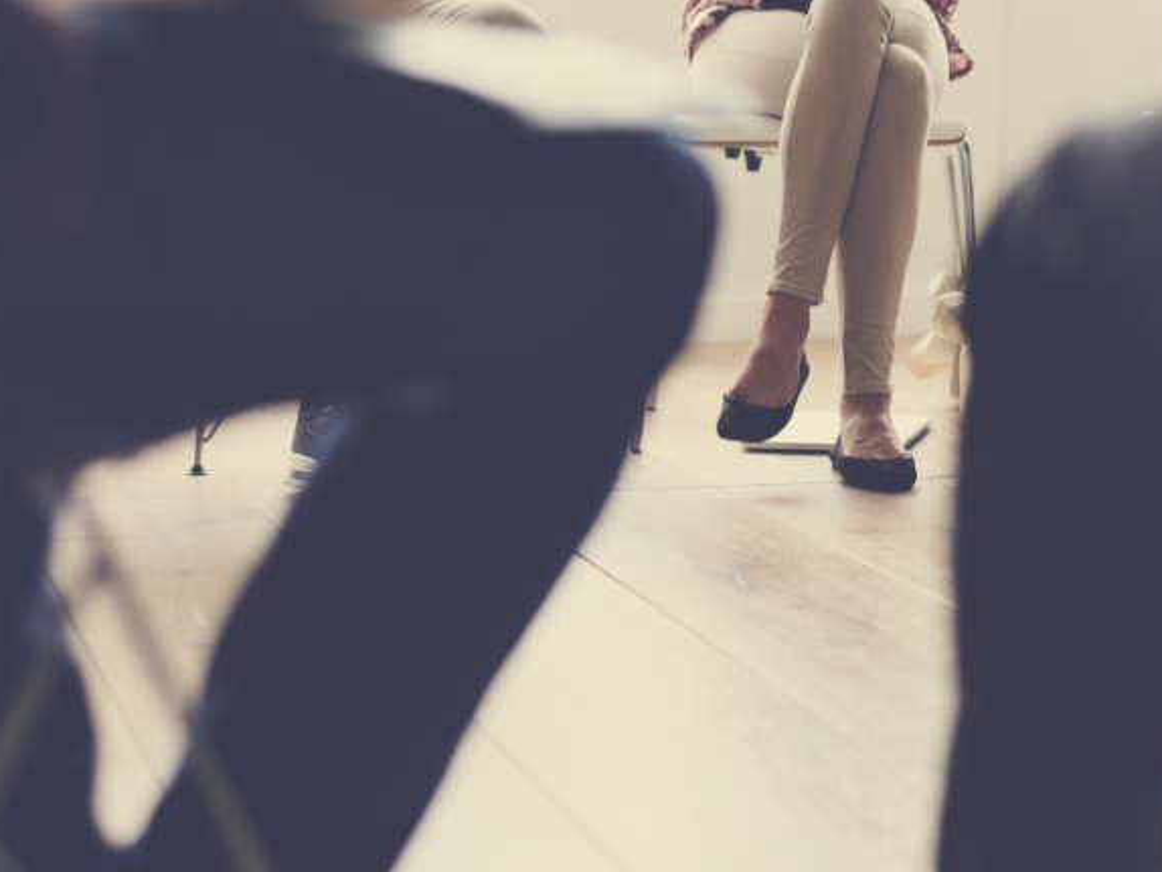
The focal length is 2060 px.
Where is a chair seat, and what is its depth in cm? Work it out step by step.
Pixel: (774, 128)
Opposite edges: (675, 130), (968, 130)
Apparent size = 968 - 675 = 293 px
Physical size ≈ 38.8 cm
Depth = focal length * physical size / apparent size = 2060 * 38.8 / 293 = 272.8 cm
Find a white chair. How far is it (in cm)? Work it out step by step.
Pixel: (940, 134)
Opposite edges: (679, 118), (976, 251)
Apparent size = sqrt((976 - 679)^2 + (251 - 118)^2) = 325 px
Physical size ≈ 45.2 cm
Depth = focal length * physical size / apparent size = 2060 * 45.2 / 325 = 286.5 cm
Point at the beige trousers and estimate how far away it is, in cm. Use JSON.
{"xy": [845, 144], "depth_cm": 252.4}
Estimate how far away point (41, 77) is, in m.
1.01
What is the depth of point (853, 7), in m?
2.54
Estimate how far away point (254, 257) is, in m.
1.04
